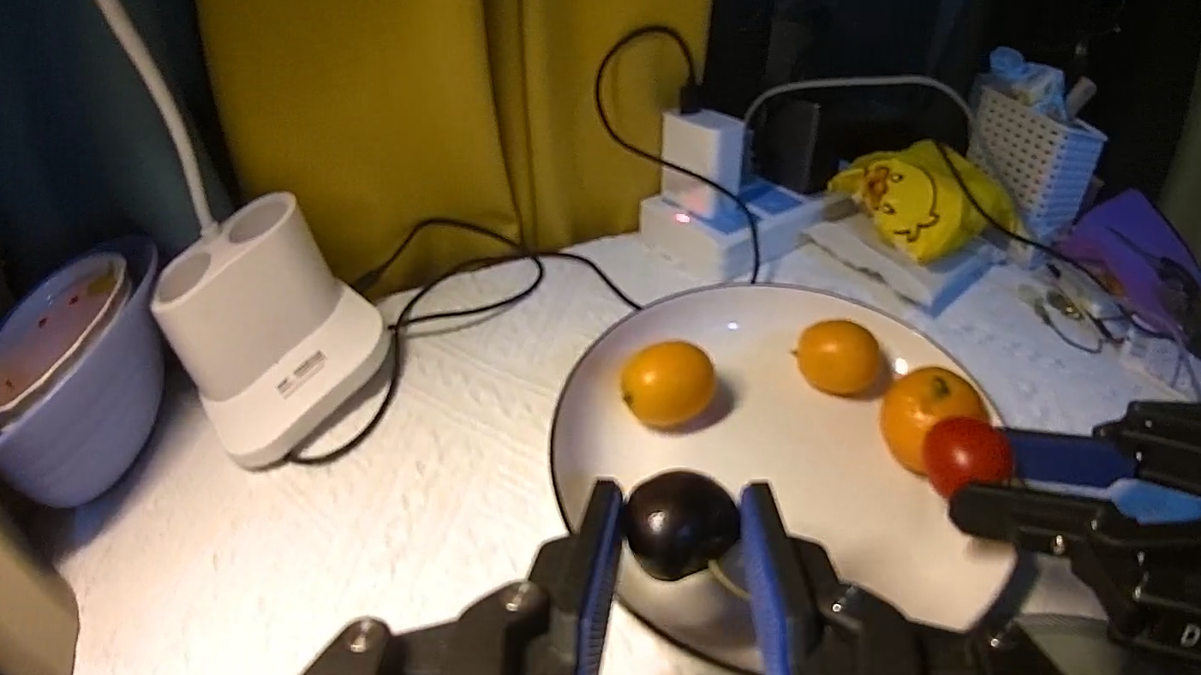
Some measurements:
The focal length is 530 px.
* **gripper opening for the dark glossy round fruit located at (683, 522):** 2.6 centimetres
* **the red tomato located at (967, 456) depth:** 14.5 centimetres
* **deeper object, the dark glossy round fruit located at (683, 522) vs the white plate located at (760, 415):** the white plate
